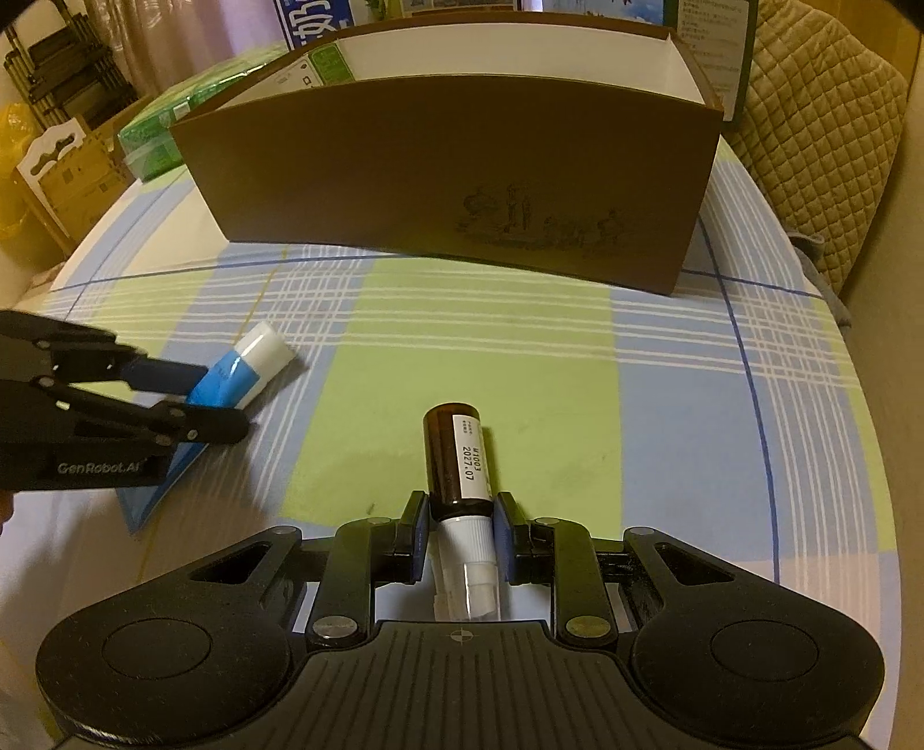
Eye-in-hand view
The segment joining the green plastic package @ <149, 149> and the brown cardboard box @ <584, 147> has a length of 59.3 centimetres.
